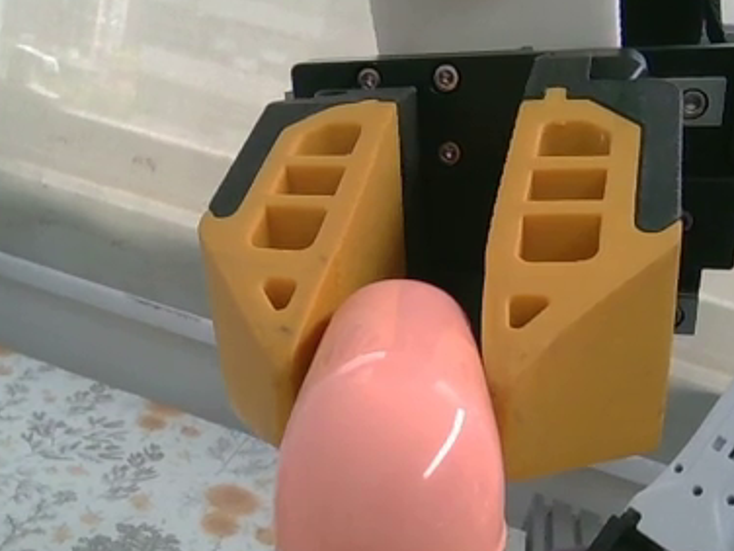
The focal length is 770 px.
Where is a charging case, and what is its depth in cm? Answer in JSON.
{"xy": [395, 516], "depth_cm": 6.1}
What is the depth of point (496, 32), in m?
0.16
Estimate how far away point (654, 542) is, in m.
0.43
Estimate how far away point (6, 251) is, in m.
0.91
